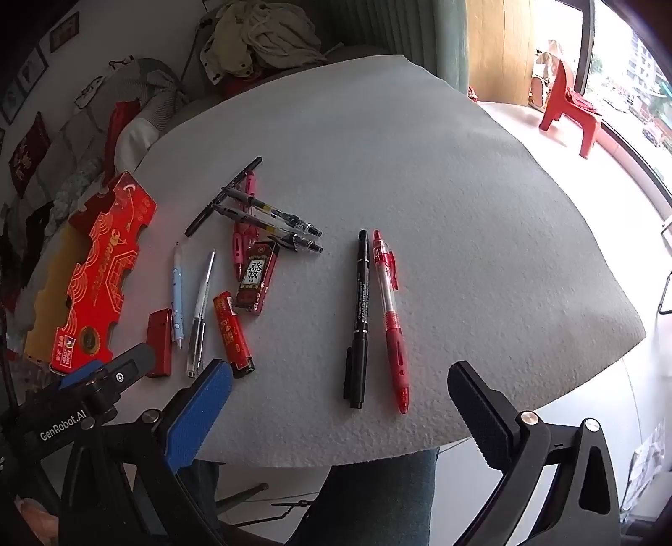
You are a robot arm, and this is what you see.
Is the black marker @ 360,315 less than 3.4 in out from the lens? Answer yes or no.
no
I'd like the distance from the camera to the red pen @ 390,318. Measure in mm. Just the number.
169
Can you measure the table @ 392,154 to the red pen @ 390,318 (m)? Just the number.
0.198
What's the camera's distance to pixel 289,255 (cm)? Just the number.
22.5
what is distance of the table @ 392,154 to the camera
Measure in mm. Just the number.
263
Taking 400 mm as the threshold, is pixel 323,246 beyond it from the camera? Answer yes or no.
no
